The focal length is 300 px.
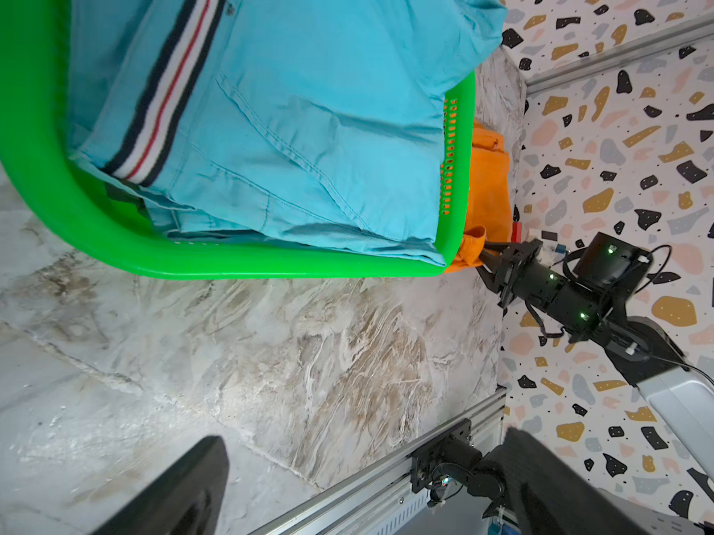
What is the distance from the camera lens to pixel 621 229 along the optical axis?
0.626 metres

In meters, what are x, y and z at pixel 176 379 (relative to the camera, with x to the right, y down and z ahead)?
(-0.151, 0.088, 0.255)

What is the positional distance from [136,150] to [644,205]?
836 mm

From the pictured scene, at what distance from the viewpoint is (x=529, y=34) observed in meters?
0.609

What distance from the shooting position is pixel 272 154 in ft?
0.674

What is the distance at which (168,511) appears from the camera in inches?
2.70

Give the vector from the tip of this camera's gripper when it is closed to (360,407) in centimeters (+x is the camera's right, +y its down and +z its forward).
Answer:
(0.3, 12.9, 31.7)

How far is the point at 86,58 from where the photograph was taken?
0.144 meters

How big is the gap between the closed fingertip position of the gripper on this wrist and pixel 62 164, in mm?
164

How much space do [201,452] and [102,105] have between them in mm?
157

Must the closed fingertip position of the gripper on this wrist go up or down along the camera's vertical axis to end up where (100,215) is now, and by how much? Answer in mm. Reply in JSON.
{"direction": "up", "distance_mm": 75}

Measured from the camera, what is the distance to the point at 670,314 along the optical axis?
1.858ft

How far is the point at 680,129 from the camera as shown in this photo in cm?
56.2

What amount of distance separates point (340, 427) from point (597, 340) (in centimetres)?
34.2

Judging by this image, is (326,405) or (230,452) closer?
(230,452)

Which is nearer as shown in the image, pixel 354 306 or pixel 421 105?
pixel 421 105

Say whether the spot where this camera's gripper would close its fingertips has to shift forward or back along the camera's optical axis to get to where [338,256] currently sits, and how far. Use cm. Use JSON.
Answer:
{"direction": "forward", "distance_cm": 15.1}

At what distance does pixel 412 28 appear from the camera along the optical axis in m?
0.242

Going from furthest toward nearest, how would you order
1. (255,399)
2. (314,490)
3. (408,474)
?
(408,474) > (314,490) > (255,399)

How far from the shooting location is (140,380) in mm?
239

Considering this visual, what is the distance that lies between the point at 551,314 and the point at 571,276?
5.6 cm

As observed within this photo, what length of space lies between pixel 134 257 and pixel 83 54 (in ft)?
0.292

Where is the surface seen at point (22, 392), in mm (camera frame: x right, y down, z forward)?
(-214, 75, 198)

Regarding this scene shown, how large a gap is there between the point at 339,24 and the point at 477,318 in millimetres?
563

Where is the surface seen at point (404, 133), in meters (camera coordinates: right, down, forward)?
(0.046, -0.120, 0.287)

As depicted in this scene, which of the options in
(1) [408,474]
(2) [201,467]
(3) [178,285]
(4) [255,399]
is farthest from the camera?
(1) [408,474]

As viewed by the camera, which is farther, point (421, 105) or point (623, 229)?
point (623, 229)
